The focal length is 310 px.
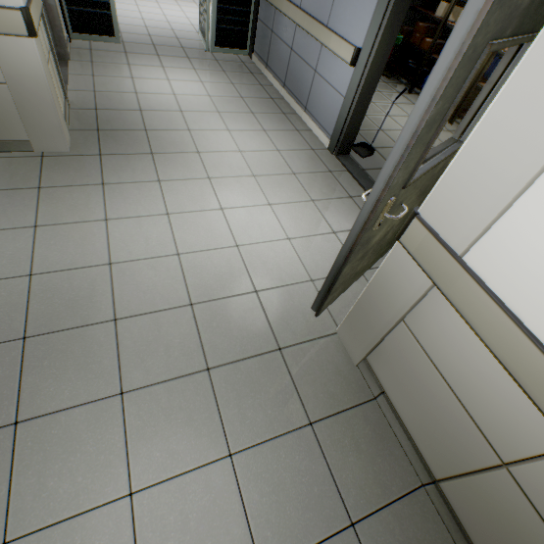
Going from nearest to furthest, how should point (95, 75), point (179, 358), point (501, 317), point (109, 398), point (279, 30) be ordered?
point (501, 317)
point (109, 398)
point (179, 358)
point (95, 75)
point (279, 30)

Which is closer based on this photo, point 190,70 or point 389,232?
point 389,232

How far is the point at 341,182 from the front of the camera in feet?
12.2

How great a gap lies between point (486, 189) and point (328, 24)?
374cm

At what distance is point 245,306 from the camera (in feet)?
7.69

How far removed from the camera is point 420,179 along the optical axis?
6.37 feet

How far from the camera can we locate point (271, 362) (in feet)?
6.90

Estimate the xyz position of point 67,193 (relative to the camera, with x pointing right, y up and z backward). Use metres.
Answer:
(-1.81, 0.69, -2.74)

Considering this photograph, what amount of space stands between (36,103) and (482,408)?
3880 millimetres

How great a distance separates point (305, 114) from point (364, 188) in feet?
5.53

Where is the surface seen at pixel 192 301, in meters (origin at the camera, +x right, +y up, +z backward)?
(-0.58, -0.21, -2.28)

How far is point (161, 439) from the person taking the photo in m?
1.70

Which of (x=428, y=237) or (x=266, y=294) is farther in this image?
(x=266, y=294)

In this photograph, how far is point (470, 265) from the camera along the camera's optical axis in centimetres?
134

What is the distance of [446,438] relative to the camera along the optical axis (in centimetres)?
162

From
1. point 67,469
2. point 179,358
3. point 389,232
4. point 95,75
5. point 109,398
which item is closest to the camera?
point 67,469

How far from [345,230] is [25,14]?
308cm

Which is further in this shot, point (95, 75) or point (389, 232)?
point (95, 75)

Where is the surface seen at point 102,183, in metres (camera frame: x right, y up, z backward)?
(-1.59, 0.83, -2.90)

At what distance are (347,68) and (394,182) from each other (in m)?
2.87

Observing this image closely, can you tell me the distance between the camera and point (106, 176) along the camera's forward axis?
9.77ft

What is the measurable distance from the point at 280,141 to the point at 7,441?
385cm

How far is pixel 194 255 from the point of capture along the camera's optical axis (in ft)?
8.42
